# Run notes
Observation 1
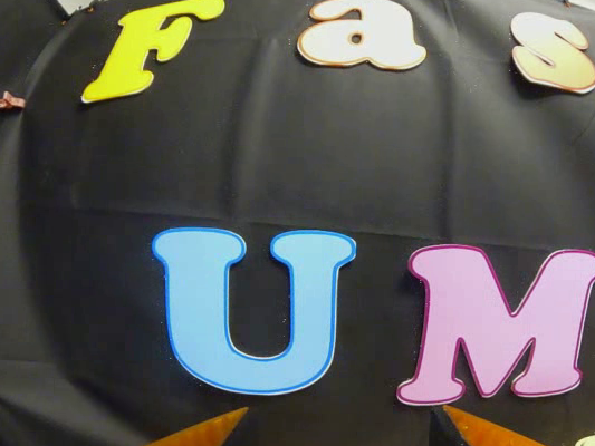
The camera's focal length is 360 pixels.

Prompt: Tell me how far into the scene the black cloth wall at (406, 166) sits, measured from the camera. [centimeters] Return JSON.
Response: {"result_cm": 52.7}

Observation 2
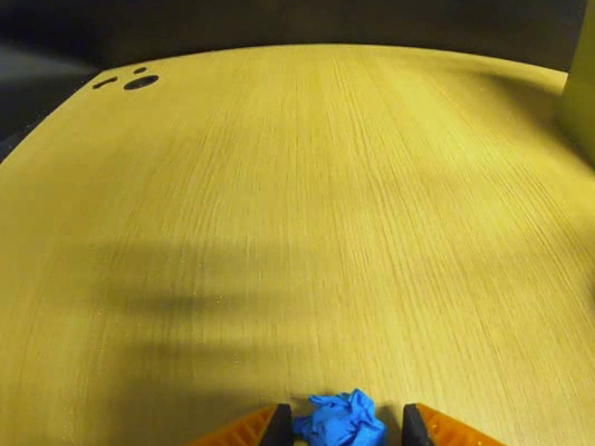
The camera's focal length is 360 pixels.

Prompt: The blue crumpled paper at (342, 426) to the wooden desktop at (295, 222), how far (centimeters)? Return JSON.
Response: {"result_cm": 14.5}

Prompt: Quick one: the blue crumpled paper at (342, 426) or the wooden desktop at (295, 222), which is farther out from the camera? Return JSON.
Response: {"result": "wooden desktop"}

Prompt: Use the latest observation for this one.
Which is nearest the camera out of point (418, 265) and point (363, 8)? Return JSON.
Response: {"result": "point (418, 265)"}

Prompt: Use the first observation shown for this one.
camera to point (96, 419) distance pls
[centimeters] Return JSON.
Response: {"result_cm": 56.6}

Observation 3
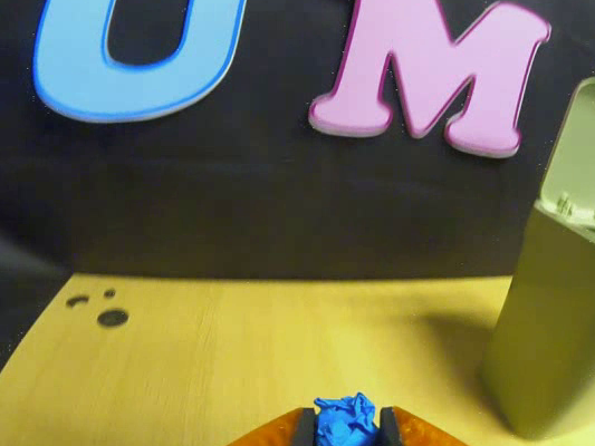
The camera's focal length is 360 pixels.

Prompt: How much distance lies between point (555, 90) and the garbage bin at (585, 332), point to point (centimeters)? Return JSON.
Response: {"result_cm": 47.5}

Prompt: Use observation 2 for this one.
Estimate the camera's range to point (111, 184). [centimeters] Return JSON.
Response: {"result_cm": 27.3}

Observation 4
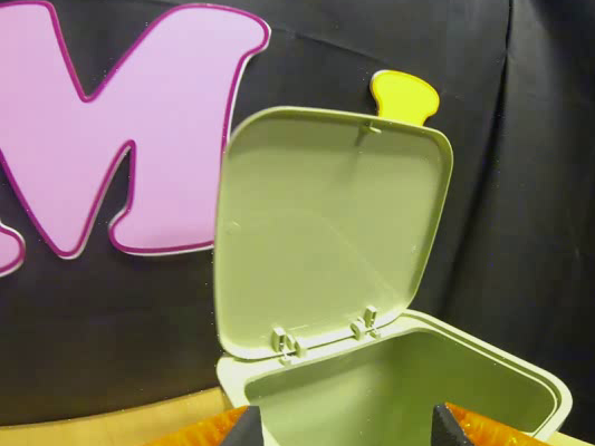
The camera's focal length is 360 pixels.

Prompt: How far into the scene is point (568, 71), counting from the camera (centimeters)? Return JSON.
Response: {"result_cm": 59.8}

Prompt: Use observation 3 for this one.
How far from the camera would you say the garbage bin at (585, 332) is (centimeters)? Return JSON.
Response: {"result_cm": 23.5}

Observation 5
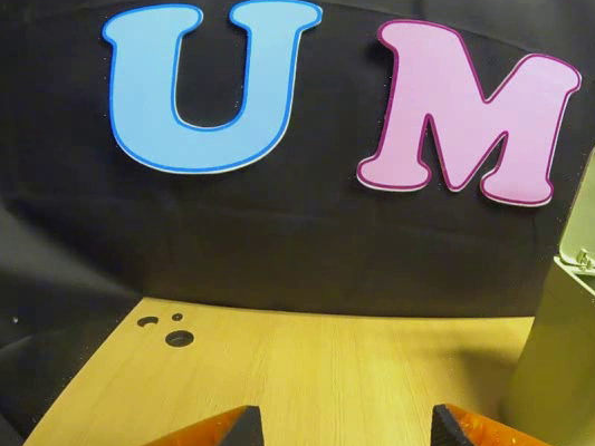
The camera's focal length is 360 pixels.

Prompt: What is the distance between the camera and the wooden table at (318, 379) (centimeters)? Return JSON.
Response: {"result_cm": 51.1}

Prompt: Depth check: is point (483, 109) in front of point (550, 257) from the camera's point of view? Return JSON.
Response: {"result": true}

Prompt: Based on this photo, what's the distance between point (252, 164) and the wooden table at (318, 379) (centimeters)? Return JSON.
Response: {"result_cm": 38.8}

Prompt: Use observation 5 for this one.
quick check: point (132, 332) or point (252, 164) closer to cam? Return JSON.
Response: {"result": "point (252, 164)"}

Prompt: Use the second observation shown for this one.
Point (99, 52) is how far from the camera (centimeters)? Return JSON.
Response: {"result_cm": 49.2}

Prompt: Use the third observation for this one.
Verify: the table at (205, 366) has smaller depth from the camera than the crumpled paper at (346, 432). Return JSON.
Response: {"result": false}

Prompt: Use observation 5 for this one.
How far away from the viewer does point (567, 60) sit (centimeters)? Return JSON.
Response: {"result_cm": 41.1}

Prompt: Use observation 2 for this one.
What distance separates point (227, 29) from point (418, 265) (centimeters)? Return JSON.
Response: {"result_cm": 50.8}

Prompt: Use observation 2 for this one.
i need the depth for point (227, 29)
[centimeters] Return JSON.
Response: {"result_cm": 48.2}

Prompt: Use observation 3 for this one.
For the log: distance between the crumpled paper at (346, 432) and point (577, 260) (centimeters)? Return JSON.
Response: {"result_cm": 29.2}

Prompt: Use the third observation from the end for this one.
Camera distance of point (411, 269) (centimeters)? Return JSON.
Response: {"result_cm": 64.3}

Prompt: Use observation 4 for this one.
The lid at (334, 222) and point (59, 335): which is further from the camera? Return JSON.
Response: {"result": "point (59, 335)"}

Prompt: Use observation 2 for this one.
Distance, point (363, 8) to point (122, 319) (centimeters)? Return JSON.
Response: {"result_cm": 54.8}

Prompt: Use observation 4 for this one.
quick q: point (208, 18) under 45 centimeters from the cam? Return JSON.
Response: {"result": true}

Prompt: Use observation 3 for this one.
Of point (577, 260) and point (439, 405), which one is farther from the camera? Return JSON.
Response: {"result": "point (439, 405)"}

